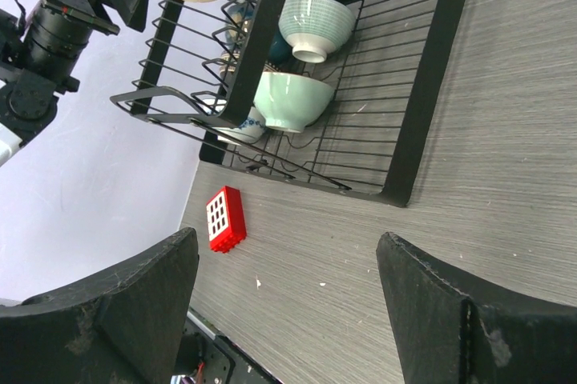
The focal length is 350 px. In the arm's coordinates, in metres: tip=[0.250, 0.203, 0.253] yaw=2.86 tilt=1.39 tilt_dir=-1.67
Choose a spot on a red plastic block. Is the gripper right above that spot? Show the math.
Red plastic block: pixel (226, 223)
Spot straight below the gripper: (486, 298)
Offset right in the image: about -0.358 m
Offset up in the image: about 0.160 m
Image right, in the arm's axes = (cos(yaw), sin(yaw)) = (cos(2.86), sin(2.86)) = (-0.961, 0.278)
Image up, in the arm's axes = (-sin(yaw), cos(yaw)) = (-0.278, -0.961)
Move = offset right * image right + offset up * image up = -0.358 * (-0.961, 0.278) + 0.160 * (-0.278, -0.961) = (0.300, -0.253) m
New position = tip + move = (0.250, 0.203) + (0.300, -0.253) = (0.550, -0.050) m
Distance to move = sqrt(0.300^2 + (-0.253)^2) = 0.392 m
Lined up (within 0.02 m)? 0.392 >= 0.02, so no
